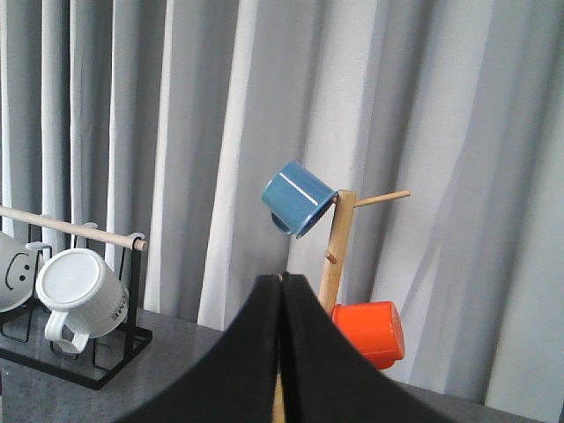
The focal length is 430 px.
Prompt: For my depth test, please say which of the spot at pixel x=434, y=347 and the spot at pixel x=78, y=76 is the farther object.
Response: Between the spot at pixel x=434, y=347 and the spot at pixel x=78, y=76, the object deeper in the scene is the spot at pixel x=78, y=76.

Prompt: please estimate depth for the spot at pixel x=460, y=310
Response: The spot at pixel x=460, y=310 appears at a camera distance of 605 mm.

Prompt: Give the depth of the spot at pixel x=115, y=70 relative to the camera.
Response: The spot at pixel x=115, y=70 lies at roughly 685 mm from the camera.

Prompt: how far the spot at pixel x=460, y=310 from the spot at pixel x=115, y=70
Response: A string stretched from the spot at pixel x=460, y=310 to the spot at pixel x=115, y=70 would measure 625 mm.

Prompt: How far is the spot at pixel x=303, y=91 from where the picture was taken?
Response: The depth of the spot at pixel x=303, y=91 is 648 mm.

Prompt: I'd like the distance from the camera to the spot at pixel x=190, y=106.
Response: In this image, the depth of the spot at pixel x=190, y=106 is roughly 690 mm.

